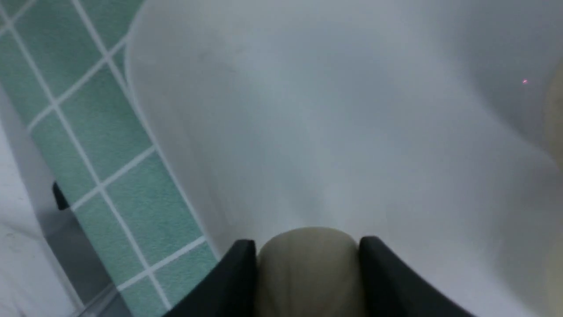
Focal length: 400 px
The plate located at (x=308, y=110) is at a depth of 0.158 m.
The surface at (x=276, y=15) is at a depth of 0.155 m.
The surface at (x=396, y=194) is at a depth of 0.151 m.
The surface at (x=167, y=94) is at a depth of 0.172 m.
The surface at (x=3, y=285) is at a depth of 0.253 m.
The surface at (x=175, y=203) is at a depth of 0.193 m.
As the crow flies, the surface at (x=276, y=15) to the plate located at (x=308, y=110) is 0.038 m.
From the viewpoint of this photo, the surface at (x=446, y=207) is 0.146 m away.
